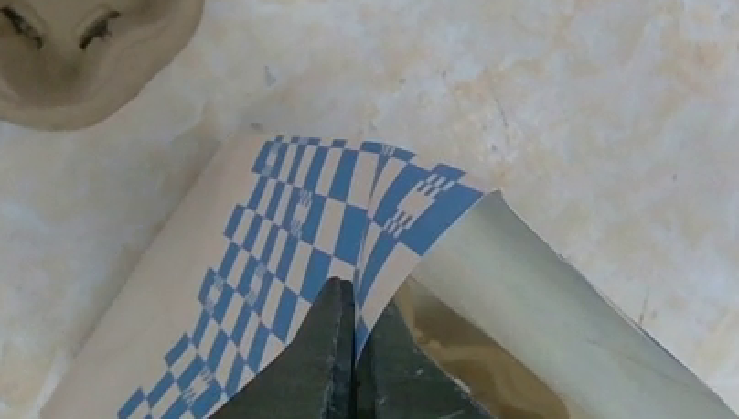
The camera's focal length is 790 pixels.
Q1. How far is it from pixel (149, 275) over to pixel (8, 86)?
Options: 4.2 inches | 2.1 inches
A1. 4.2 inches

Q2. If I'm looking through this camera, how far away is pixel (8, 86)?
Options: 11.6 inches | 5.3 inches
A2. 11.6 inches

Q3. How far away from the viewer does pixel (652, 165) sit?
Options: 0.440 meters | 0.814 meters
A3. 0.440 meters

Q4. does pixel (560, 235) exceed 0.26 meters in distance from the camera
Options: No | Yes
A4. Yes

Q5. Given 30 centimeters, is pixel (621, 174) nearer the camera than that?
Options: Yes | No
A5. No

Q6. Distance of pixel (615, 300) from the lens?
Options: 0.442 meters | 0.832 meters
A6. 0.442 meters

